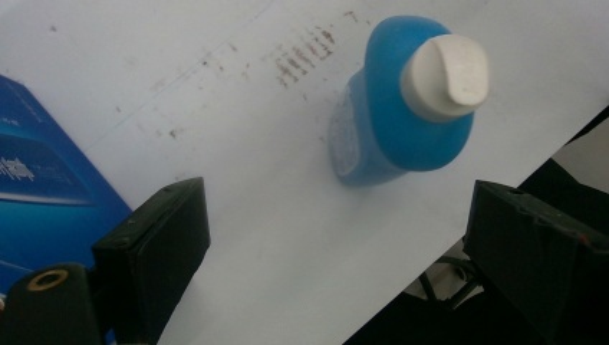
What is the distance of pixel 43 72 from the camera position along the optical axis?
295 mm

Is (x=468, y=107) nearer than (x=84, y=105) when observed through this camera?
Yes

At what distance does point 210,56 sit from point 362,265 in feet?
0.824

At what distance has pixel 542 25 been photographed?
12.73 inches

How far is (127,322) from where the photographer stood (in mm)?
65

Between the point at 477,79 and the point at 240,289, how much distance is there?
0.261 metres

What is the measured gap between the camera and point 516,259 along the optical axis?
0.077m

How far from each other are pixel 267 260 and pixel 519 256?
0.244 m

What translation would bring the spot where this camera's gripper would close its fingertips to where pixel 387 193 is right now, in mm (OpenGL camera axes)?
(71, -14, -192)

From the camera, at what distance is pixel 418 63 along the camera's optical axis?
0.119 meters

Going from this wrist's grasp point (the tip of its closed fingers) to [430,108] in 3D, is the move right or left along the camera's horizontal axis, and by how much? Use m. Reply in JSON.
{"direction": "right", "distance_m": 0.038}

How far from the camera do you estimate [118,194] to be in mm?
290

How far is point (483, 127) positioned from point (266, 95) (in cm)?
22.1

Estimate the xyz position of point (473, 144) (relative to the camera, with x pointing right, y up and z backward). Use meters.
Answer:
(0.172, 0.028, -0.312)

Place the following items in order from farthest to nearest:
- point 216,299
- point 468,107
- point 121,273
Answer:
point 216,299
point 468,107
point 121,273

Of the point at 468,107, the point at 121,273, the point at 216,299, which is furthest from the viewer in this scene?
the point at 216,299

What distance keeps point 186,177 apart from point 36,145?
4.42 inches

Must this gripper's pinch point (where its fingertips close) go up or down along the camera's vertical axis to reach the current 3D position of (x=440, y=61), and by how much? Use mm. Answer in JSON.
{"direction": "up", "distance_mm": 47}

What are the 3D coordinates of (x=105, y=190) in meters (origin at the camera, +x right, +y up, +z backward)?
(-0.176, -0.016, -0.275)

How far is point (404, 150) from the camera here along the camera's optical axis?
0.465 ft

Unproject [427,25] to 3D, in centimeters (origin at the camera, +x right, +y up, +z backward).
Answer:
(5.9, 7.0, -14.8)

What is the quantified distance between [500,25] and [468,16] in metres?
0.035

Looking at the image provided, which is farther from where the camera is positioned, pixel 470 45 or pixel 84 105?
pixel 84 105

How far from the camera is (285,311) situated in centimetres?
29.3

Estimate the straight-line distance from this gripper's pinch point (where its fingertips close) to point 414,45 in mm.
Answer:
76

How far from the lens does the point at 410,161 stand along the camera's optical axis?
0.146 m

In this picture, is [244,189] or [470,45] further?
[244,189]
